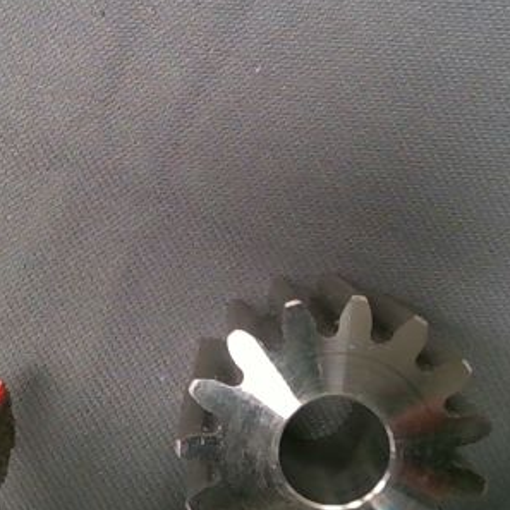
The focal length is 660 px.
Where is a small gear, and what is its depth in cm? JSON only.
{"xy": [327, 425], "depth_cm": 10.5}
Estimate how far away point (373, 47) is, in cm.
10.7
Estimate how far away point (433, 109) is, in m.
0.108
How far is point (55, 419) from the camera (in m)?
0.113
